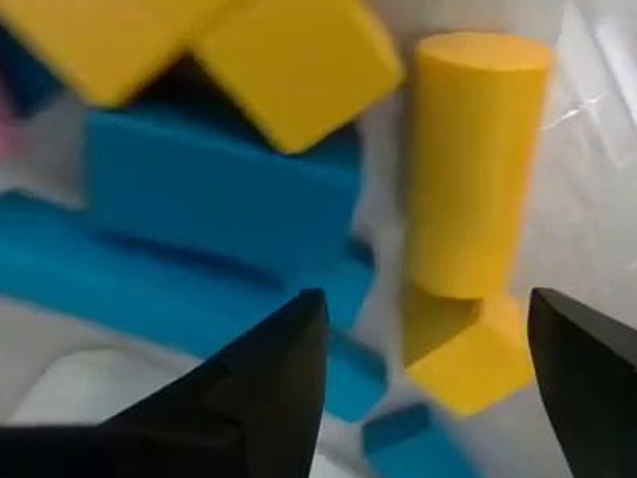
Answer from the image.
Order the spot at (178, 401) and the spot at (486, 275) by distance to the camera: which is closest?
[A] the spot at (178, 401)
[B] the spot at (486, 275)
A
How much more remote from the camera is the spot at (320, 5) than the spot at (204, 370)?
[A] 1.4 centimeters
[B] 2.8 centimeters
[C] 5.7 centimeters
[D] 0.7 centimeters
B
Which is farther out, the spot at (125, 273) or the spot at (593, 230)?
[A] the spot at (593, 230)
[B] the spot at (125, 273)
A
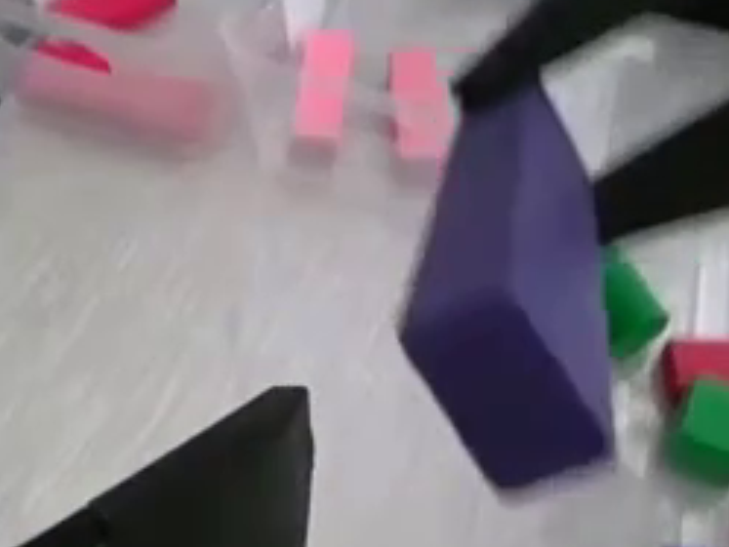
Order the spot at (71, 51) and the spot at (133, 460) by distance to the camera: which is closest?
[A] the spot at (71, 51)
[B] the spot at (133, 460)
B
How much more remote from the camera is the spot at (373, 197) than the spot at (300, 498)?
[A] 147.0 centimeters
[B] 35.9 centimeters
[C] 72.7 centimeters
B
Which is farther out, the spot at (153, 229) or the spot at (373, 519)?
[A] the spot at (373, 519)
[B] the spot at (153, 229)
B
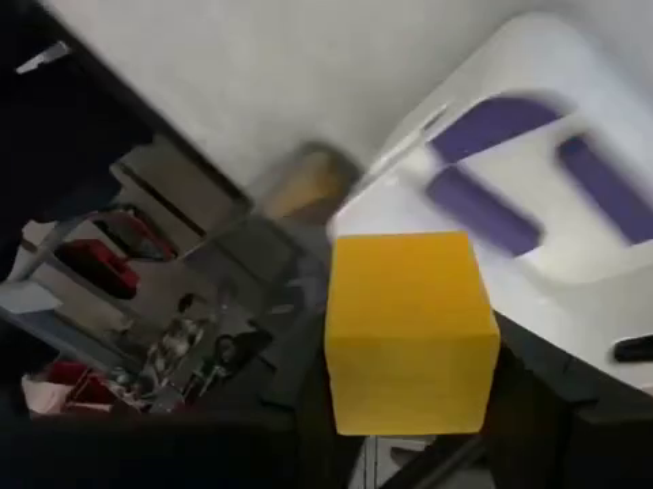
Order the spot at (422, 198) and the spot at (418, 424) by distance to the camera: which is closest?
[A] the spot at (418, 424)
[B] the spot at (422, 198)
A
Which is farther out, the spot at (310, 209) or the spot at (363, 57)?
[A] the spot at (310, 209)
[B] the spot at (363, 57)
A
